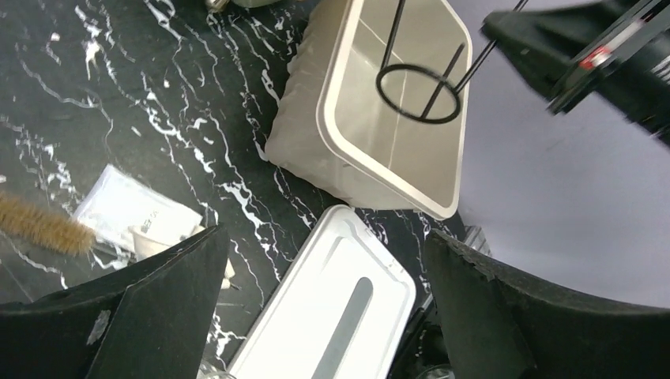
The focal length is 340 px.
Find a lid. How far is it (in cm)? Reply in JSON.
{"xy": [329, 327], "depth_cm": 41.6}
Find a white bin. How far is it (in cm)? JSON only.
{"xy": [378, 178], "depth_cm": 31.5}
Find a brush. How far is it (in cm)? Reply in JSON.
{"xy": [45, 228], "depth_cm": 25.7}
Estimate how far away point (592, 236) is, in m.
0.592
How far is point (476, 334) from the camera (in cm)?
9.7
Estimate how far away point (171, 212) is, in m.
0.325
